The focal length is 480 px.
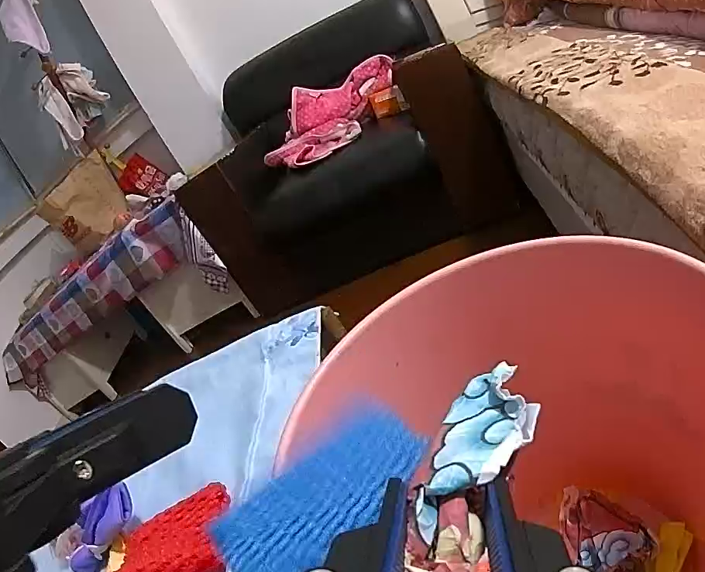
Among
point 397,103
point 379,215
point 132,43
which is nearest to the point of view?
point 379,215

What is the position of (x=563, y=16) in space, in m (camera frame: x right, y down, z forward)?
(0.511, -0.762, 1.057)

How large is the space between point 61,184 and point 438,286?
198.3 cm

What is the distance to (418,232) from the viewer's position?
1.356 meters

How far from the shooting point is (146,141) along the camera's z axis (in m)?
2.020

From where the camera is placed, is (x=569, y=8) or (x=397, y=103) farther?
(x=397, y=103)

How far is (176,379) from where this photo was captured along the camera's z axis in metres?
0.404

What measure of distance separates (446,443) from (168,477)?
274 millimetres

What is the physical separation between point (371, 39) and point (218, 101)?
699mm

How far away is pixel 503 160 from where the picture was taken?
1.224 meters

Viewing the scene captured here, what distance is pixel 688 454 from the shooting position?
0.220 m

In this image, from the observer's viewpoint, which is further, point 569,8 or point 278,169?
point 278,169

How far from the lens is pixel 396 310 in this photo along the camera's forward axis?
0.262 metres

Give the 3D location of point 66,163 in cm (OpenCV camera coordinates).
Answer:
(-132.6, -60.8, 186.0)

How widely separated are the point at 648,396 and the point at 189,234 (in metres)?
1.402

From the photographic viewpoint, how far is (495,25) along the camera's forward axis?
1.502m

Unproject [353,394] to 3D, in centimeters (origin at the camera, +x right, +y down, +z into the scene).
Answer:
(0.0, 5.7, 24.8)

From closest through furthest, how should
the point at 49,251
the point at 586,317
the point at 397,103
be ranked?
the point at 586,317, the point at 397,103, the point at 49,251

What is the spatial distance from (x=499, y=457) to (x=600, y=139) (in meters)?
0.417

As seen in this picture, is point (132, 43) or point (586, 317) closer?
point (586, 317)

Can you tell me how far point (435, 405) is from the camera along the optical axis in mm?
272

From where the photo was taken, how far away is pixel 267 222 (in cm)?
138.4

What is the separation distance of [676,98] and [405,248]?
1035 millimetres
